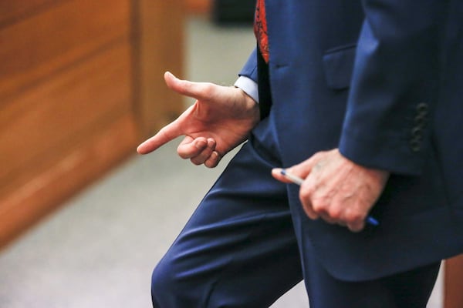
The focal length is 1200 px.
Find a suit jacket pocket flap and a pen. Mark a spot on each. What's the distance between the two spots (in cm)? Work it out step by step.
Suit jacket pocket flap: at (339, 66), depth ~ 150.0 cm
Pen: at (300, 182), depth ~ 147.5 cm
Difference across the image ~ 15.3 cm
Depth difference = 150.0 - 147.5 = 2.5 cm
Straight-line distance = sqrt(difference across the image**2 + depth difference**2) = sqrt(15.3**2 + 2.5**2) = 15.5 cm
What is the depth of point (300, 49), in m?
1.515
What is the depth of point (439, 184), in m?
1.503
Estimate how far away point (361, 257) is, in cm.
151.8
